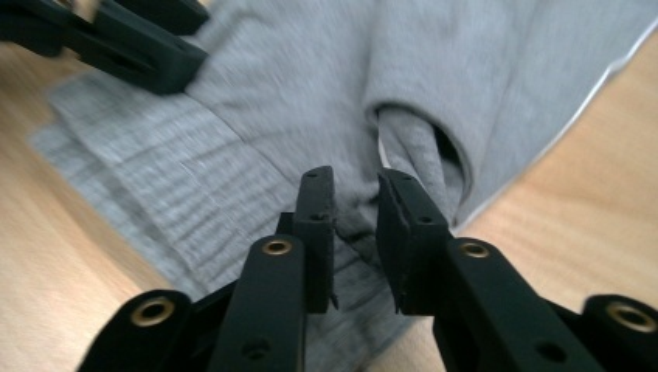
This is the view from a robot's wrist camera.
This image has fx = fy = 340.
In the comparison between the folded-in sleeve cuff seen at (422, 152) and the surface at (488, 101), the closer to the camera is the folded-in sleeve cuff seen at (422, 152).
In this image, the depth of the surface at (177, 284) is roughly 10cm.
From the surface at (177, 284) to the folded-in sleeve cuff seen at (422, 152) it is 9cm.
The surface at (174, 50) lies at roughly 11cm from the camera.
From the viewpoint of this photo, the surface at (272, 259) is 7cm away.
